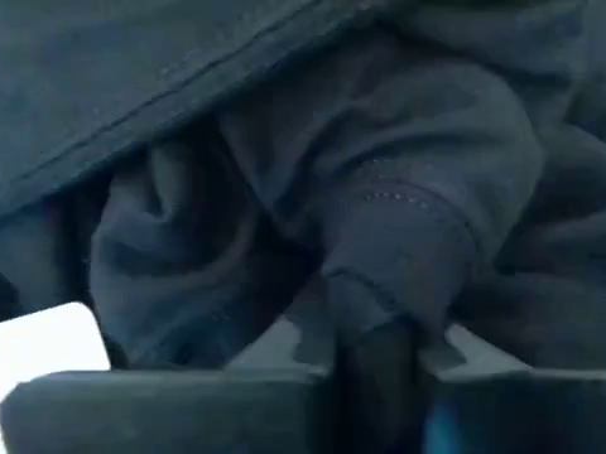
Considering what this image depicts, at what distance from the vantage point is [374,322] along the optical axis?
0.072 m

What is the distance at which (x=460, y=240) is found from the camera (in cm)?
8.5

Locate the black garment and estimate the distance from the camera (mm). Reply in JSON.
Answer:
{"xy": [389, 296], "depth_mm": 76}

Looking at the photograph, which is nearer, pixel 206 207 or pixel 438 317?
pixel 438 317

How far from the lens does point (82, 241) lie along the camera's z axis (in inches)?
4.94

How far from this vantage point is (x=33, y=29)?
0.110 metres

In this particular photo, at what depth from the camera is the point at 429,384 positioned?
6.0cm

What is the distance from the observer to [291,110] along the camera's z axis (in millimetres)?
101

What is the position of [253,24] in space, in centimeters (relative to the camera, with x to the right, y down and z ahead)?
(-1.1, -4.6, 9.4)

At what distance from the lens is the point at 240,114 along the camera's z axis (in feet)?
0.337

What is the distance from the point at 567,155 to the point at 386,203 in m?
0.064

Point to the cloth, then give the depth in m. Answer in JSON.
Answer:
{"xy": [395, 252], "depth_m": 0.080}

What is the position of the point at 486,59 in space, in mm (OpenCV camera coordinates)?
(46, -42, 101)

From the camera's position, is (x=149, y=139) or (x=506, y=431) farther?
(x=149, y=139)

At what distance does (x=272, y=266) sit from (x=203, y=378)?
0.250ft

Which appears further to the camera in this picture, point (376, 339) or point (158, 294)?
point (158, 294)

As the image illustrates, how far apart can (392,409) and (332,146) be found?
59mm

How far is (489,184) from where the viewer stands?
0.089 m

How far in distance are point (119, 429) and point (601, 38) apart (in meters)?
0.137
